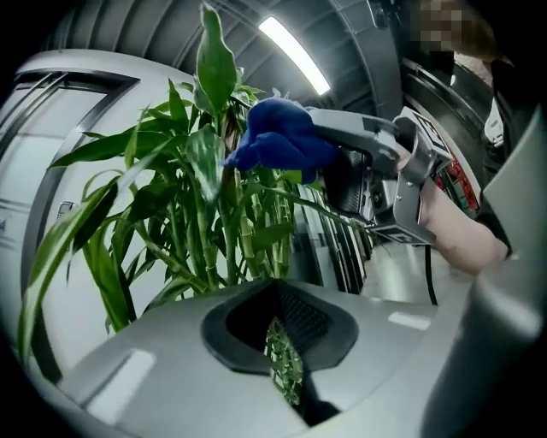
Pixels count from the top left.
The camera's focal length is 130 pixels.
Along the camera's viewing axis, pixel 356,194 is one hundred forty-seven millimetres out.
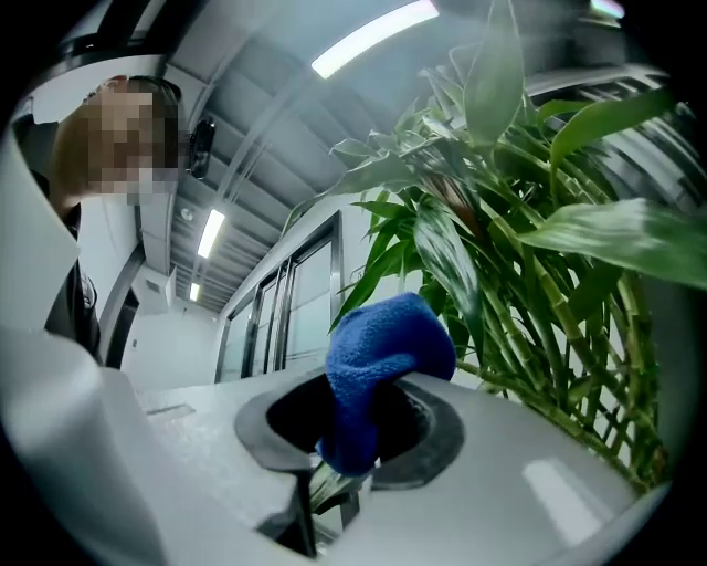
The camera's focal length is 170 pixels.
Along the camera's viewing axis, the blue cloth seen at 381,355 is eighty-nine millimetres out.
